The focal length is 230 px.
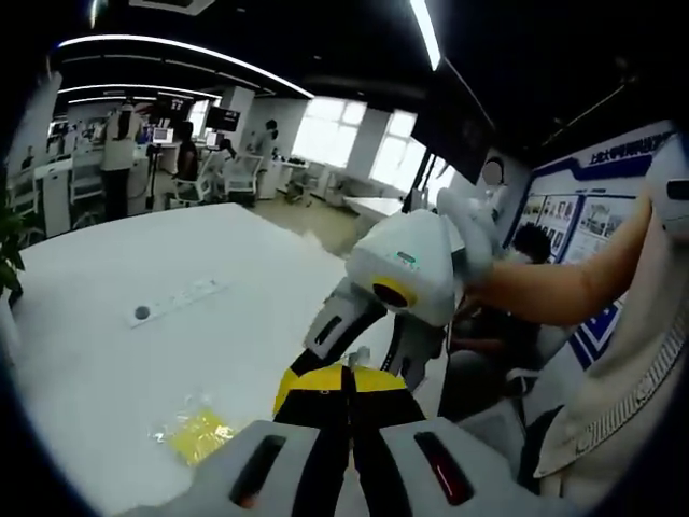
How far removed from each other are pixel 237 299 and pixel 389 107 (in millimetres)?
5204

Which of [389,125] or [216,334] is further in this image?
[389,125]

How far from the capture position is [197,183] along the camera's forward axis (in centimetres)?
220.7

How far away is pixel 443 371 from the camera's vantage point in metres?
0.495

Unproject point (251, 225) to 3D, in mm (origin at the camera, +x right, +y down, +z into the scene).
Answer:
(-428, -148, 937)

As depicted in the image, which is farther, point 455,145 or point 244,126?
point 244,126

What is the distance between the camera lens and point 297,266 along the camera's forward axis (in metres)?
0.752

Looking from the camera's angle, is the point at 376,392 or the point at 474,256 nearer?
the point at 376,392

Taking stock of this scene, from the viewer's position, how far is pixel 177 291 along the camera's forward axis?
0.439m

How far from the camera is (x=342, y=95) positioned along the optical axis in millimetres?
4367

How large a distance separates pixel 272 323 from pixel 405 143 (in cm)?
484.8

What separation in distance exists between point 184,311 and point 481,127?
1303mm

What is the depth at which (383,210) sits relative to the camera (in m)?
2.386

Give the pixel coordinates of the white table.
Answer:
[129,355]

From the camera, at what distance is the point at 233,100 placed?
455.7 centimetres

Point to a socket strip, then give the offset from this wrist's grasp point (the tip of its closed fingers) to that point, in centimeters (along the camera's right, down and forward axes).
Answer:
(172, 302), offset (-40.1, 4.8, 28.0)

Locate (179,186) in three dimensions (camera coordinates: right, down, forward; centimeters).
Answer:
(-195.6, -83.6, 200.6)

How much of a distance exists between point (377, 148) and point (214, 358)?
5037 mm

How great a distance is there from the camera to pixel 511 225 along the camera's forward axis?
11.601 feet
